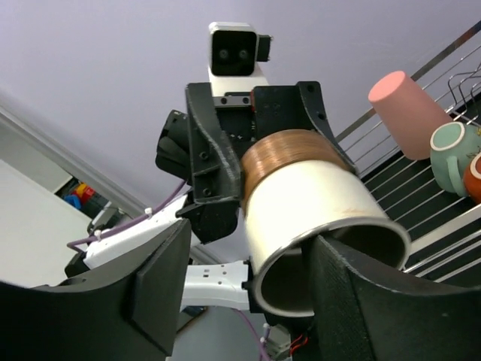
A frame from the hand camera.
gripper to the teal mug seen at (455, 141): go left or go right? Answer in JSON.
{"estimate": "right"}
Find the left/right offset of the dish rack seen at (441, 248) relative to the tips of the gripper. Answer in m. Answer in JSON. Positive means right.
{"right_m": 0.235}
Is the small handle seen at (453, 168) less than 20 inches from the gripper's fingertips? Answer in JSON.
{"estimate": true}
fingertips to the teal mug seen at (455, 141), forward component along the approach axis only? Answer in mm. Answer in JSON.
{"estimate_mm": 192}
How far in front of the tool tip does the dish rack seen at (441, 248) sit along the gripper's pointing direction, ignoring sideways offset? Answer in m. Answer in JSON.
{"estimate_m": 0.084}
